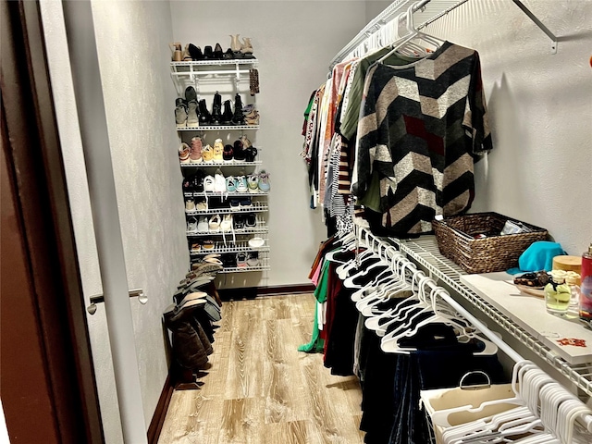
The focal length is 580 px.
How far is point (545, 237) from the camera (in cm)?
189.7
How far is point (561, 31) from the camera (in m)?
1.774
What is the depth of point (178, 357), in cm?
315.7
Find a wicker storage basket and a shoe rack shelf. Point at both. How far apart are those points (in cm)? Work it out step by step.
Wicker storage basket: at (486, 246), depth ~ 185.3 cm
Shoe rack shelf: at (259, 204), depth ~ 447.0 cm
Difference across the image ~ 91.5 cm
Depth difference = 447.0 - 185.3 = 261.7 cm
Distance = sqrt(difference across the image**2 + depth difference**2) = sqrt(91.5**2 + 261.7**2) = 277.2 cm
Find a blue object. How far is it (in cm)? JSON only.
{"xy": [537, 257], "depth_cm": 181.8}
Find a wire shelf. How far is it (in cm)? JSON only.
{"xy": [232, 210], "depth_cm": 428.6}
